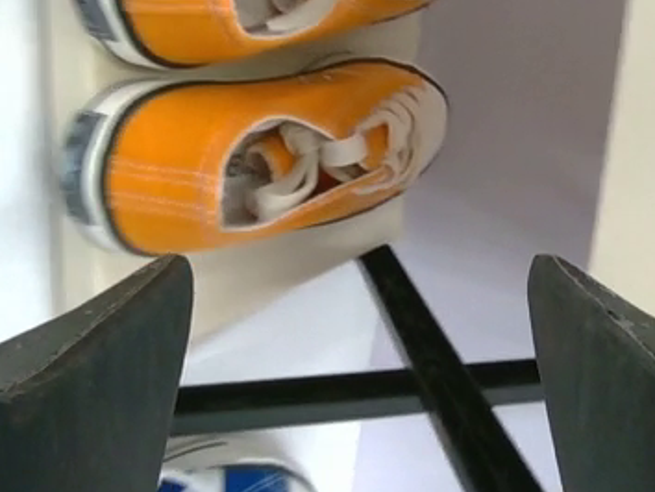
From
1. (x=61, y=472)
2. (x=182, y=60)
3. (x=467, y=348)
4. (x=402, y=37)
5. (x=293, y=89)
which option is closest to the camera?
(x=61, y=472)

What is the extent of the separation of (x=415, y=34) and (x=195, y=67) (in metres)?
0.259

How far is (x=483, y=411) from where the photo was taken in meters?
0.296

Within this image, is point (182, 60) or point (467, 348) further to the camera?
point (467, 348)

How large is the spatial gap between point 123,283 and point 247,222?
136 millimetres

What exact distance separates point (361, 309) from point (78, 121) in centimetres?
30.5

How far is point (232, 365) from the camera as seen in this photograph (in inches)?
16.40

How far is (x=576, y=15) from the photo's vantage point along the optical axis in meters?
0.444

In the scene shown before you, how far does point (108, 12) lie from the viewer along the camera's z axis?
9.18 inches

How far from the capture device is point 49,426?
0.291ft

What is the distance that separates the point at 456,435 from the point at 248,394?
102 millimetres

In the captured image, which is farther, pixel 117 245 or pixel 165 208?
pixel 117 245

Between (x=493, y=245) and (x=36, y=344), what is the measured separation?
0.428 meters

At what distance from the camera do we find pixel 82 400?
0.322 ft

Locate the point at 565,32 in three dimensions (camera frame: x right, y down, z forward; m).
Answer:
(0.154, -0.138, 0.450)

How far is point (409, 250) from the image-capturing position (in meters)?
0.531

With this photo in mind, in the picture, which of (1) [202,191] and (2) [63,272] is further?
(2) [63,272]

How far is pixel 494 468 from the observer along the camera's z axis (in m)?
0.256

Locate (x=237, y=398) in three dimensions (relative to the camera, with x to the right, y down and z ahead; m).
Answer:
(-0.040, 0.068, 0.337)

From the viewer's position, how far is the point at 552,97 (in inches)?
18.19

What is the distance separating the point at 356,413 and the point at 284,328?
0.116 m

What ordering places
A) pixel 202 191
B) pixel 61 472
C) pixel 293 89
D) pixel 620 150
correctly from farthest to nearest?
pixel 293 89 → pixel 202 191 → pixel 620 150 → pixel 61 472

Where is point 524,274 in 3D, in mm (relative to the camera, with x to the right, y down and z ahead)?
(135, 19, 492)
